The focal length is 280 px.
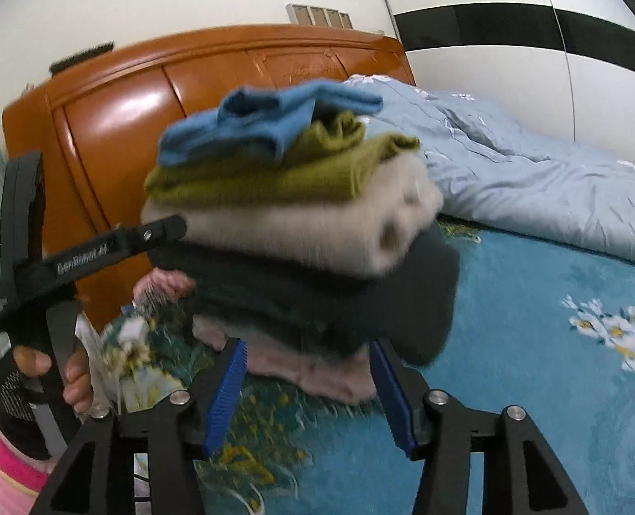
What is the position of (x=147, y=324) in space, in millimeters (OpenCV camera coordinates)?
(-311, 120, 430)

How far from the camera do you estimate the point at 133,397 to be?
0.304 metres

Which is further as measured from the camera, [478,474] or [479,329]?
[479,329]

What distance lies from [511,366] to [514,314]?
0.290ft

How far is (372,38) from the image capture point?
99.4cm

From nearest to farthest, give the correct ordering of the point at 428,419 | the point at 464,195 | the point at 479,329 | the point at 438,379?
the point at 428,419, the point at 438,379, the point at 479,329, the point at 464,195

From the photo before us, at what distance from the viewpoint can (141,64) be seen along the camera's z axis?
434 millimetres

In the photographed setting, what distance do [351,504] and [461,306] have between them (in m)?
0.286

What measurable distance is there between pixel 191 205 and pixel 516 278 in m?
0.456

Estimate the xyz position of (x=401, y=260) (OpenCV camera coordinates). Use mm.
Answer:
(66, 2, 212)

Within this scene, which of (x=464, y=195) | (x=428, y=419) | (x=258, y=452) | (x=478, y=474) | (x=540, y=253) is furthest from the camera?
(x=464, y=195)

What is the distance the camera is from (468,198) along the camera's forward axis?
495 mm

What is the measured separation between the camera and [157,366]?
0.350 metres

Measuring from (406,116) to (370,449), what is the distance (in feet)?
2.265

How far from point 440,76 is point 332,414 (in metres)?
1.845

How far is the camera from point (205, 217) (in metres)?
0.238

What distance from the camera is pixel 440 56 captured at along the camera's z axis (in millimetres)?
1258

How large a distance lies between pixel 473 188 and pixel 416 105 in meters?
0.322

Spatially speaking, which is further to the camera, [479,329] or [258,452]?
[479,329]

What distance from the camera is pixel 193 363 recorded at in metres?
0.351

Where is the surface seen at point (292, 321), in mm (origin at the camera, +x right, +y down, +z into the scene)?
(-23, 60, 255)

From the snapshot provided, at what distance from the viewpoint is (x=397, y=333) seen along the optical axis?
183 millimetres
